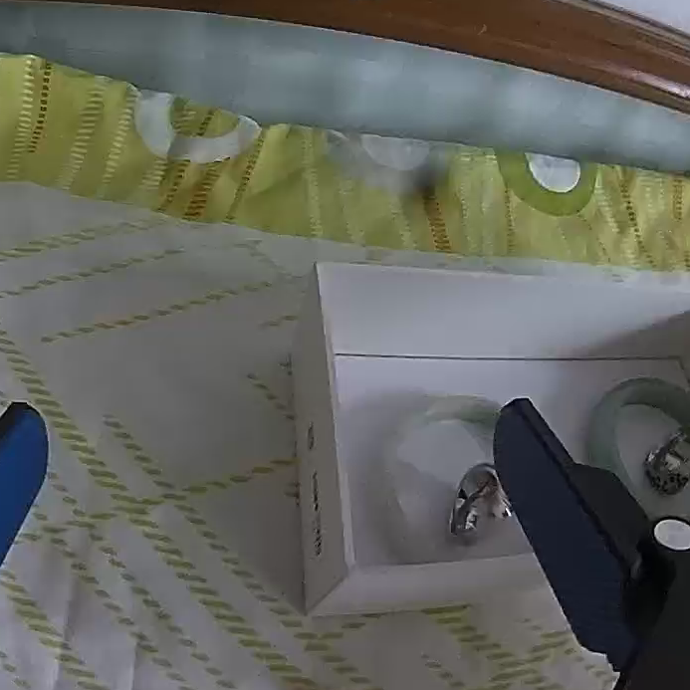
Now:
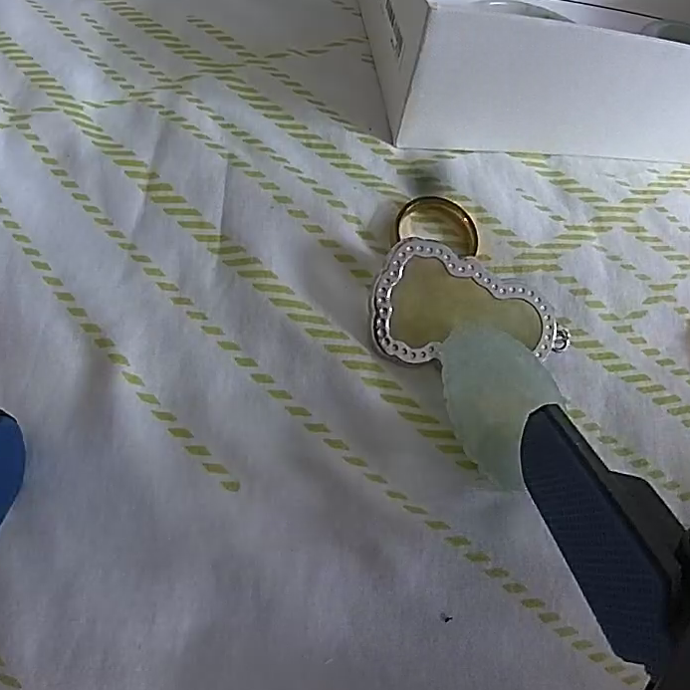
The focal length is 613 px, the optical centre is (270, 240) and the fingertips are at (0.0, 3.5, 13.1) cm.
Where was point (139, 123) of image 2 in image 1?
[52, 576]
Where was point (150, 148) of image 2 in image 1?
[63, 614]
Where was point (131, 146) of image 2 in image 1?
[44, 607]
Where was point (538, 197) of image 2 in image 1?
[442, 662]
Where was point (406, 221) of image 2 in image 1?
out of view
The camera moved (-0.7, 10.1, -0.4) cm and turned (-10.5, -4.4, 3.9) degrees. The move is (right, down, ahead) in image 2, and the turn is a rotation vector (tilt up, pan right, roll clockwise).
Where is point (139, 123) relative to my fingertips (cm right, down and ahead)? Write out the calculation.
In image 1: (52, 576)
Lens distortion: too large to triangulate
Depth ≈ 16.4 cm
Right of the camera = (x - centre x) × depth / focal length = (139 - 270) × 16.4 / 613 = -3.5 cm
Down from the camera = (y - centre y) × depth / focal length = (123 - 240) × 16.4 / 613 = -3.1 cm
Offset = (right, down, depth) - fingertips = (-3.5, -3.1, 16.4) - (0.0, 3.5, 13.1) = (-3.5, -6.6, 3.3) cm
Between the fingers? no
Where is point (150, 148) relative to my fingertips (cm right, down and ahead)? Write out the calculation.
In image 1: (63, 614)
Lens distortion: too large to triangulate
Depth ≈ 15.9 cm
Right of the camera = (x - centre x) × depth / focal length = (150 - 270) × 15.9 / 613 = -3.1 cm
Down from the camera = (y - centre y) × depth / focal length = (148 - 240) × 15.9 / 613 = -2.4 cm
Offset = (right, down, depth) - fingertips = (-3.1, -2.4, 15.9) - (0.0, 3.5, 13.1) = (-3.1, -5.9, 2.8) cm
Between the fingers? no
